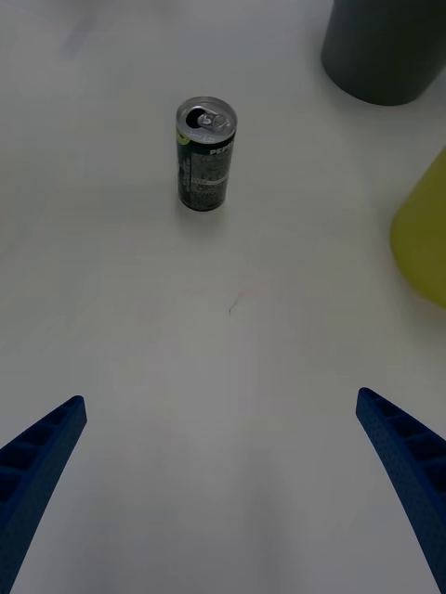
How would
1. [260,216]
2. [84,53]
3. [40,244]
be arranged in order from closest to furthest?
[40,244] → [260,216] → [84,53]

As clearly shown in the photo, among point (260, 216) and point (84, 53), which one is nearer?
point (260, 216)

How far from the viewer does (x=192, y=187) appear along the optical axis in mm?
348

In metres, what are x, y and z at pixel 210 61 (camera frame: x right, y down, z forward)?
(-0.011, -0.311, 0.471)

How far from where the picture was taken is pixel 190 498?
11.10 inches

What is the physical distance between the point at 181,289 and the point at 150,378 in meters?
0.088

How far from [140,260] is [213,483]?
8.16 inches

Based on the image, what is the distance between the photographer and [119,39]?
46.4 centimetres

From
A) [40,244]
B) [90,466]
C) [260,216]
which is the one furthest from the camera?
[260,216]

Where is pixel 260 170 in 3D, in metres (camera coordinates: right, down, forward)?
(0.047, -0.148, 0.416)

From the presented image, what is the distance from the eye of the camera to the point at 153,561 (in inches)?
10.34

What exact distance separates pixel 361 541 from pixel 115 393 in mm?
233

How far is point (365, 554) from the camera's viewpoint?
0.287 meters

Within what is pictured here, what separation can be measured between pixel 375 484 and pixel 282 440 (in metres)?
0.088

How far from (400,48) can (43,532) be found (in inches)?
22.88

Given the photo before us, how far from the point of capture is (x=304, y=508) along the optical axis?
293mm

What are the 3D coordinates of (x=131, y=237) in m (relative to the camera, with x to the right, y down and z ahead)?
(-0.086, -0.062, 0.360)

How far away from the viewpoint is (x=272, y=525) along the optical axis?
0.284 m

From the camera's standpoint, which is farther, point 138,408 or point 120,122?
point 120,122

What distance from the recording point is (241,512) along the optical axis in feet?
0.931

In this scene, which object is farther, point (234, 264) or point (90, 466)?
point (234, 264)

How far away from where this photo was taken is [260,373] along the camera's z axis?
329mm

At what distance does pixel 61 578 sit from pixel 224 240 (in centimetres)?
30.5
